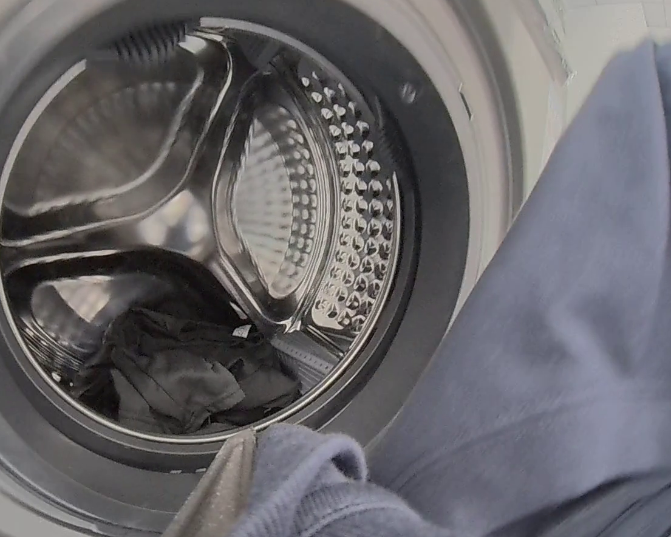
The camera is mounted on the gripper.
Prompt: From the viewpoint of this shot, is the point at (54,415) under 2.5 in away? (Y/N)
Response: N

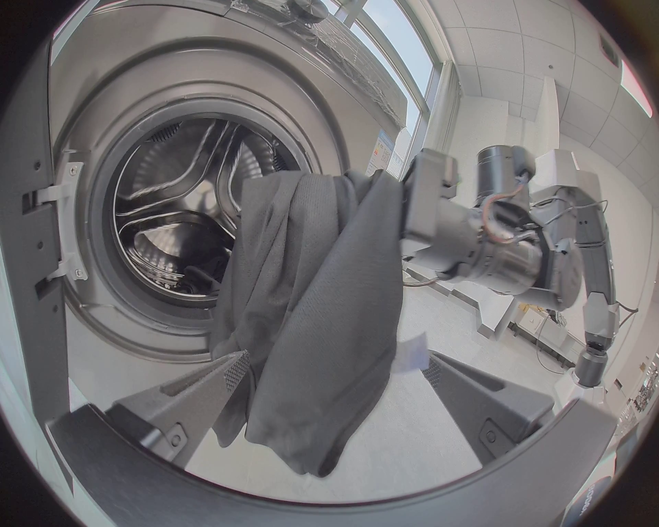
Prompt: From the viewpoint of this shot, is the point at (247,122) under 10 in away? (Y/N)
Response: Y

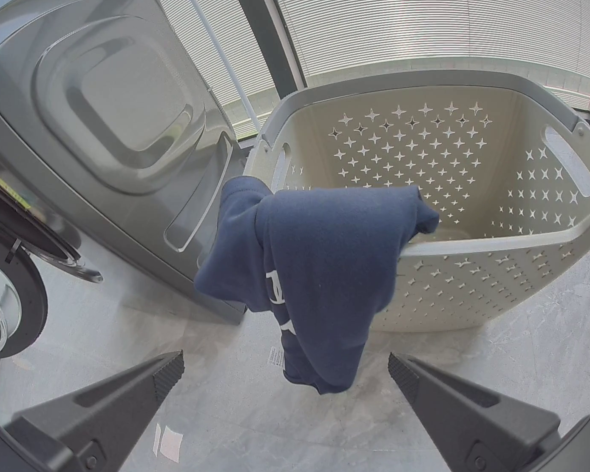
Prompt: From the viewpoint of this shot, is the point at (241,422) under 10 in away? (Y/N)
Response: N

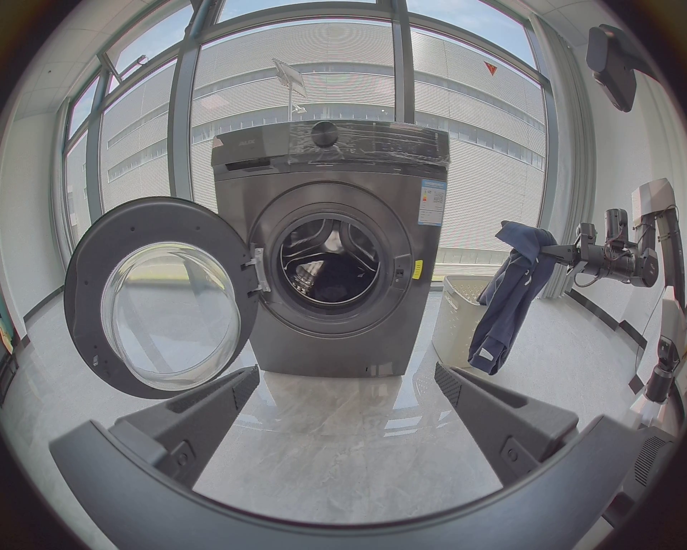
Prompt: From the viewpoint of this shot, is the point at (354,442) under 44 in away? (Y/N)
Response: Y

